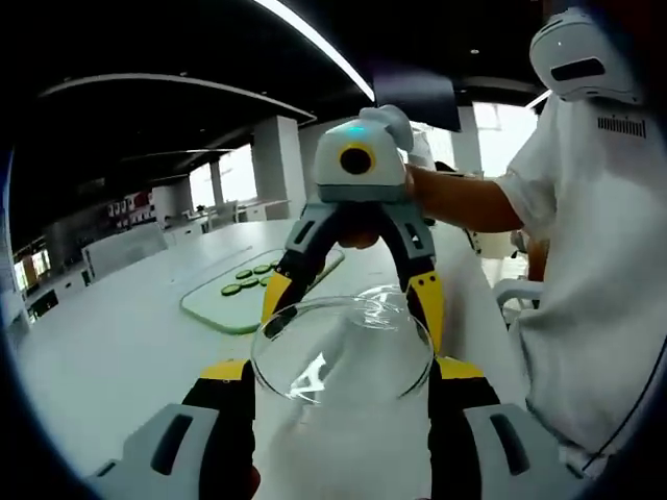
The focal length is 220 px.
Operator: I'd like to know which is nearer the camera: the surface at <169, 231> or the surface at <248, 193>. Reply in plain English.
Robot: The surface at <169, 231> is the nearer one.
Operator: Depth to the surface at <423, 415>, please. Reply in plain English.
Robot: About 11cm.
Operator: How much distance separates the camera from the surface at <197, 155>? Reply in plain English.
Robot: The depth is 458cm.
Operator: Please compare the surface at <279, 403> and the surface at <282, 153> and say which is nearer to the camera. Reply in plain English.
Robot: That's the surface at <279, 403>.
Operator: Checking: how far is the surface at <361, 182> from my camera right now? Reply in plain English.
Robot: Approximately 17cm.
